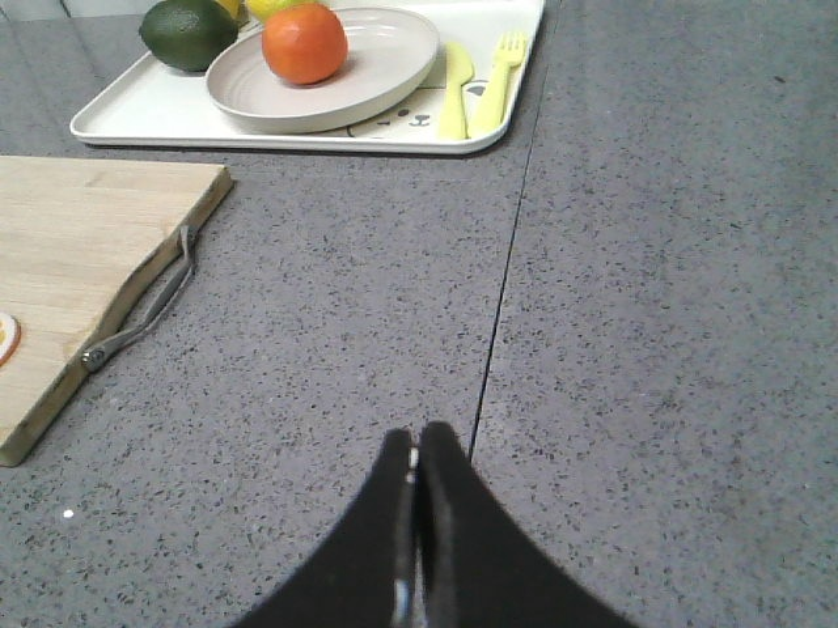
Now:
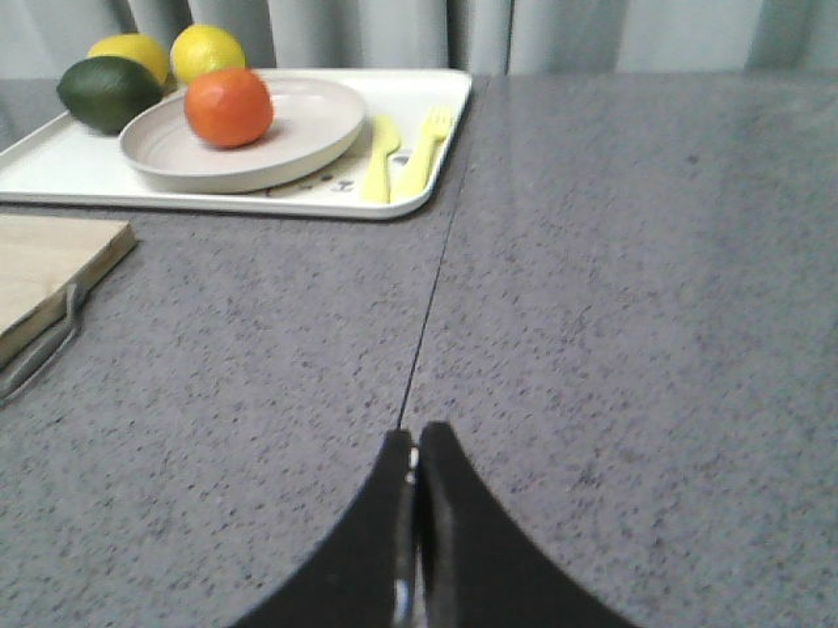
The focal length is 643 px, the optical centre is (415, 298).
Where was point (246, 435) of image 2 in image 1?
[354, 363]
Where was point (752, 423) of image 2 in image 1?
[830, 351]
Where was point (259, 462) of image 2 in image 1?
[369, 386]
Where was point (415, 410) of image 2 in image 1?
[504, 340]
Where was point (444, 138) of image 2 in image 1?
[519, 65]
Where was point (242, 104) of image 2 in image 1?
[318, 41]
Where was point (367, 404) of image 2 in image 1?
[459, 336]
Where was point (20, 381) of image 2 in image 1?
[153, 315]
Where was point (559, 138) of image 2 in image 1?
[638, 59]
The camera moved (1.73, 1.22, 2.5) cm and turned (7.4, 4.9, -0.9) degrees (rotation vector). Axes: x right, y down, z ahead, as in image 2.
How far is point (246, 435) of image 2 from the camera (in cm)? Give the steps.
Match in image 1: (354, 363)
Lens distortion: small
Without the rotation = (354, 363) rotated by (-7.4, -4.9, 0.9) degrees = (294, 448)
Disparity in x = 294 - 246 = 48 px
Pixels from centre = 294 - 415 = -121 px
Depth = (focal length * move right - pixels from centre * move ahead) / disparity = (643 * 1.73 - (-121) * 2.5) / 48 = (1112.39 - (-302.5)) / 48 = 1414.89 / 48 = 29.5 cm
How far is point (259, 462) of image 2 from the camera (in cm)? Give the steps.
Match in image 1: (369, 386)
Lens distortion: small
Without the rotation = (369, 386) rotated by (-7.4, -4.9, 0.9) degrees = (309, 473)
Disparity in x = 309 - 259 = 50 px
Pixels from centre = 309 - 415 = -106 px
Depth = (focal length * move right - pixels from centre * move ahead) / disparity = (643 * 1.73 - (-106) * 2.5) / 50 = (1112.39 - (-265)) / 50 = 1377.39 / 50 = 27.5 cm
